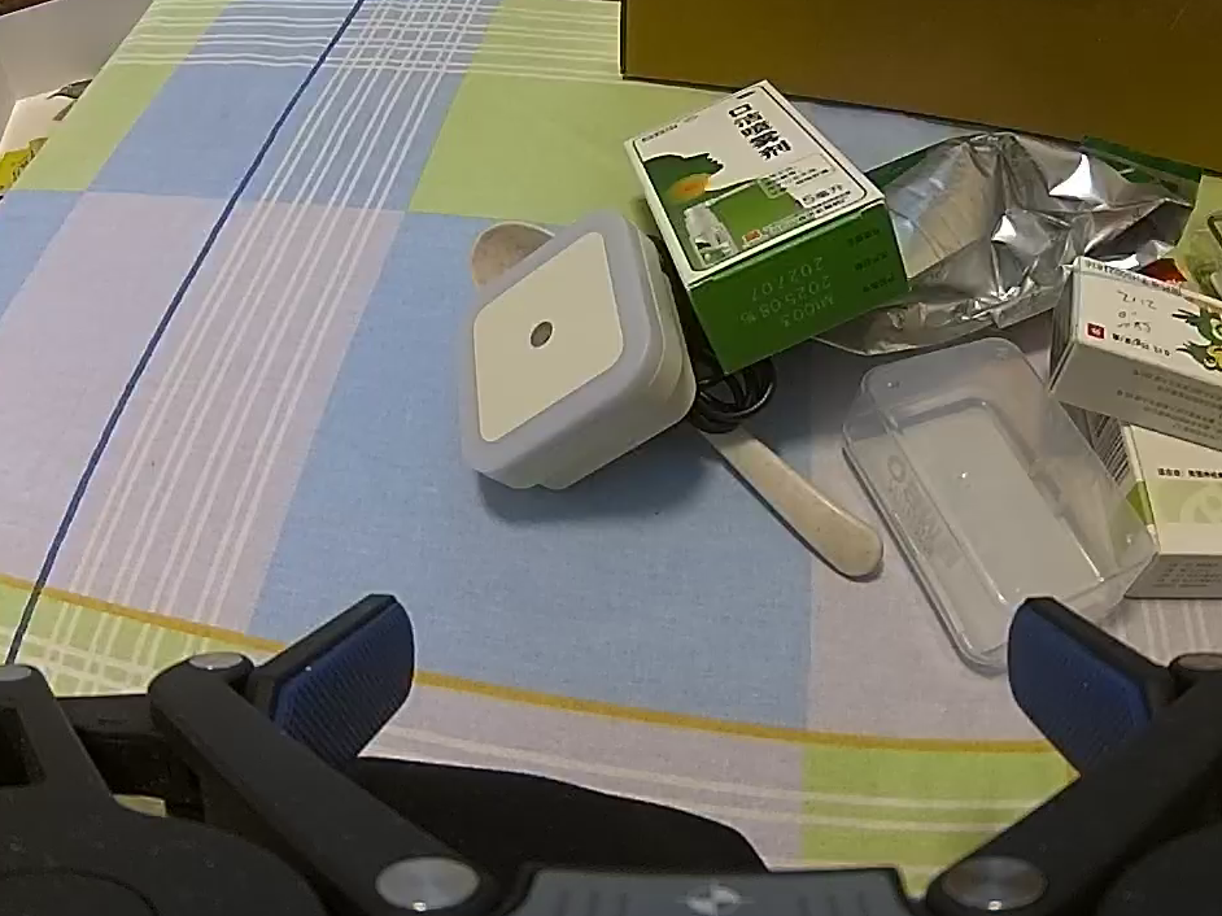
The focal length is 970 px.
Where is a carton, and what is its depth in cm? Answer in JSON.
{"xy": [778, 238], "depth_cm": 25.2}
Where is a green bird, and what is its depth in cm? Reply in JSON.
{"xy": [1218, 356], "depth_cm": 26.9}
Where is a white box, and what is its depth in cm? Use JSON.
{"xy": [1153, 356], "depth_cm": 26.6}
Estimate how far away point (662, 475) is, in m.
0.287
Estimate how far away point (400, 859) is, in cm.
6.2
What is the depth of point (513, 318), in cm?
26.6
